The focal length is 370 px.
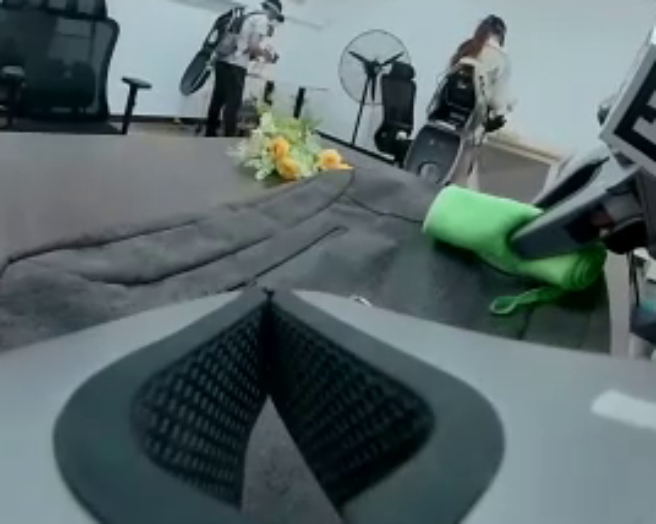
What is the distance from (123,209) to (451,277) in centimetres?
35.5

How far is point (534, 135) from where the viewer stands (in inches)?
122.39

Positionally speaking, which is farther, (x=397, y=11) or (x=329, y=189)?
(x=397, y=11)

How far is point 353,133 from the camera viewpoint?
12.988 ft

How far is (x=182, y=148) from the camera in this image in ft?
2.072

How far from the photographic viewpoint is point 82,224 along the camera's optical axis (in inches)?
13.42

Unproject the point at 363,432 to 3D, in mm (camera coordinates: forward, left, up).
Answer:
(102, -10, -45)

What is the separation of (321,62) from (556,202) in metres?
4.629

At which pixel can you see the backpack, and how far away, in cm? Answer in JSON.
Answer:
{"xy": [211, 243], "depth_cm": 29.4}

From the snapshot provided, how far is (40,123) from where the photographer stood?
4.237ft

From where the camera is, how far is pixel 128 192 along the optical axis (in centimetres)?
43.1

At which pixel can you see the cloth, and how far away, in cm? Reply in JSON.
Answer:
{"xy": [500, 233], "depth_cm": 30.9}

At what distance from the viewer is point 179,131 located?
10.753 ft

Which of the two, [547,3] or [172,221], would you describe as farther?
[547,3]

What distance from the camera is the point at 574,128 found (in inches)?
114.02

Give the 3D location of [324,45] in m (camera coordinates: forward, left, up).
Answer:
(4.127, -0.027, 2.697)

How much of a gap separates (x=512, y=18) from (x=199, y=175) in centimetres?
363.8

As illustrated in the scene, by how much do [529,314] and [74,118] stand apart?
1958 millimetres

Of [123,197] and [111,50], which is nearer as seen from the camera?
[123,197]
